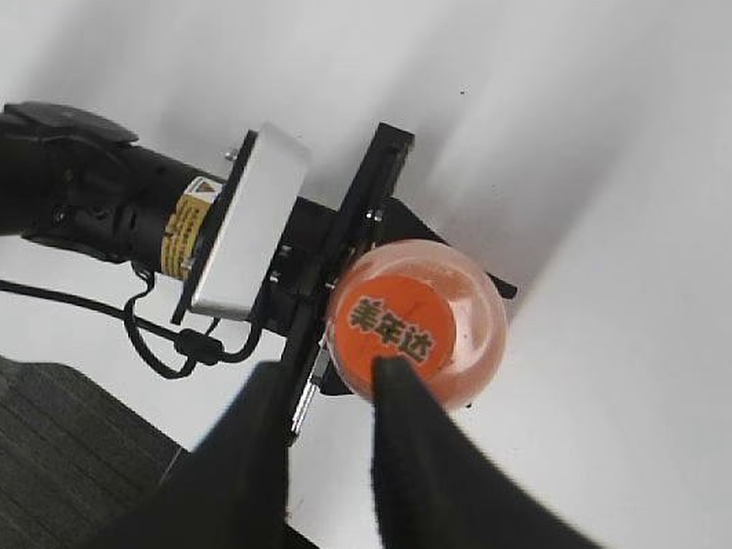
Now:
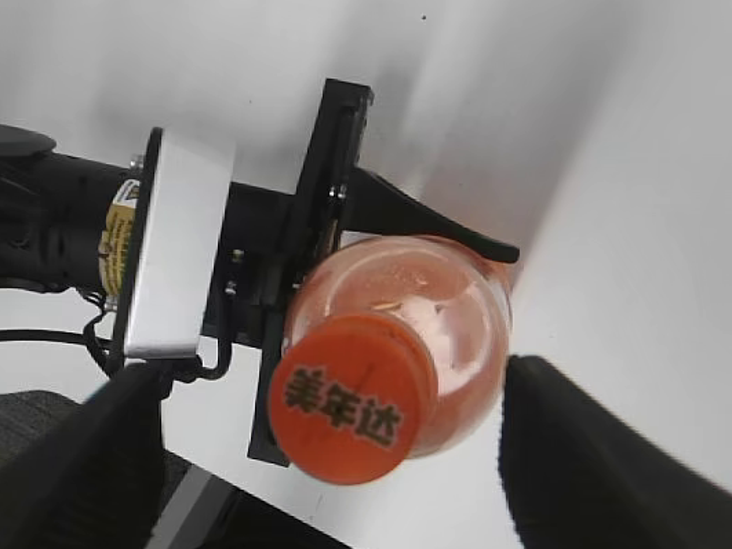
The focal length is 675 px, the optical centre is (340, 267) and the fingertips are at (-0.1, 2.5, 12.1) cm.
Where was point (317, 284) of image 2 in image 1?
[358, 272]
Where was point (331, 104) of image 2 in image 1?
[380, 143]
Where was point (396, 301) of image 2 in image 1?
[431, 279]
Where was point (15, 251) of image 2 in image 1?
[91, 220]
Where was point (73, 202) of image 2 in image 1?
[151, 186]
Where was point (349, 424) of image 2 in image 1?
[394, 342]
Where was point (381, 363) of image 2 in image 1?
[425, 302]
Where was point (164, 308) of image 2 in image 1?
[232, 273]
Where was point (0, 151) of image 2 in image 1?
[98, 132]
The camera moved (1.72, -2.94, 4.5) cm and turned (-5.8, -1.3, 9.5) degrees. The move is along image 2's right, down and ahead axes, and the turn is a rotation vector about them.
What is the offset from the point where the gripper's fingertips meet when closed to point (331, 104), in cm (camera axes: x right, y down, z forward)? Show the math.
Same point in image 1: (380, 143)
Lens distortion: small
Corrected for the turn = (380, 143) rotated by (5.8, 1.3, -9.5) degrees = (369, 64)
Parallax in y = 64 − 104 = -40 px
Pixels from centre = 64 − 267 = -203 px
Depth = (focal length × move down − pixels from centre × move ahead) / parallax = (675 × (-2.94) − (-203) × 4.5) / (-40) = (-1984.5 − (-913.5)) / (-40) = -1071 / (-40) = 26.8 cm
Right of the camera = (x − centre x) × depth / focal length = (331 − 340) × 26.8 / 675 = -0.4 cm
Down from the camera = (y − centre y) × depth / focal length = (104 − 267) × 26.8 / 675 = -6.5 cm
Offset = (right, down, depth) − fingertips = (-0.4, -6.5, 26.8) − (-0.1, 2.5, 12.1) = (-0.3, -9.0, 14.7) cm
Between the fingers? no
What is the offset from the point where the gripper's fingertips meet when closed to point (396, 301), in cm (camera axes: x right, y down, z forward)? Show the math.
Same point in image 1: (431, 279)
Lens distortion: small
Corrected for the turn = (431, 279) rotated by (5.8, 1.3, -9.5) degrees = (442, 194)
Parallax in y = 194 − 301 = -107 px
Pixels from centre = 194 − 267 = -73 px
Depth = (focal length × move down − pixels from centre × move ahead) / parallax = (675 × (-2.94) − (-73) × 4.5) / (-107) = (-1984.5 − (-328.5)) / (-107) = -1656 / (-107) = 15.5 cm
Right of the camera = (x − centre x) × depth / focal length = (396 − 340) × 15.5 / 675 = 1.3 cm
Down from the camera = (y − centre y) × depth / focal length = (301 − 267) × 15.5 / 675 = 0.8 cm
Offset = (right, down, depth) − fingertips = (1.3, 0.8, 15.5) − (-0.1, 2.5, 12.1) = (1.4, -1.7, 3.4) cm
Between the fingers? no
